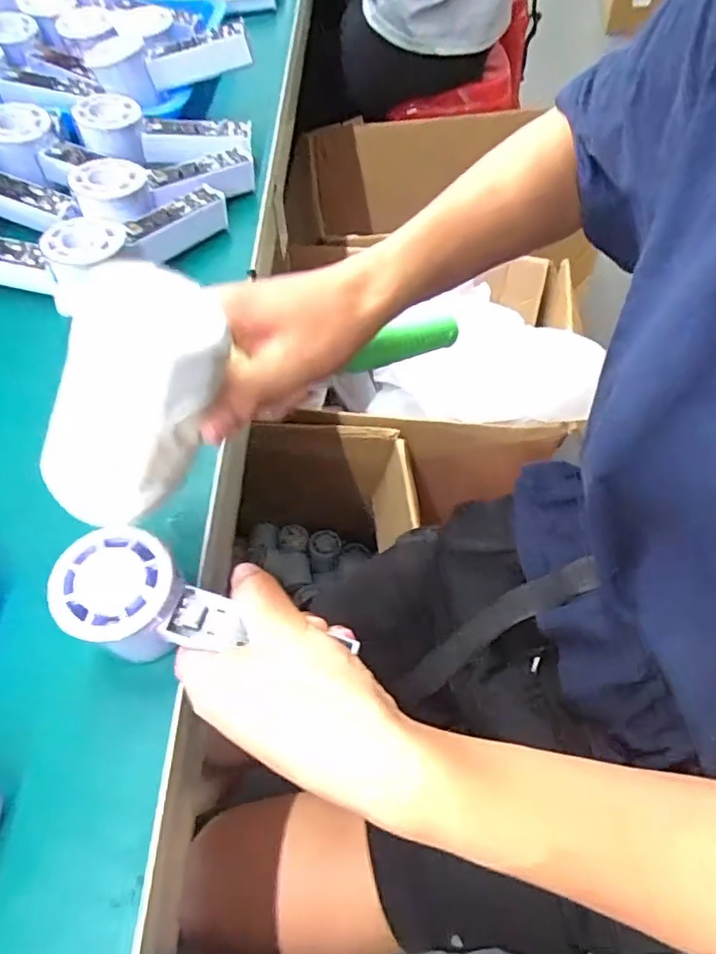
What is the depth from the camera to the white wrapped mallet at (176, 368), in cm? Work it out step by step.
Opposite edges: (68, 338), (457, 338)
True size across the view ≈ 23.7 cm
Size in pixels = 457 - 68 = 389 px
Focal length ≈ 580 px
Distance from the camera = focal length * true size / size in pixels = 580 * 23.7 / 389 = 35.3 cm
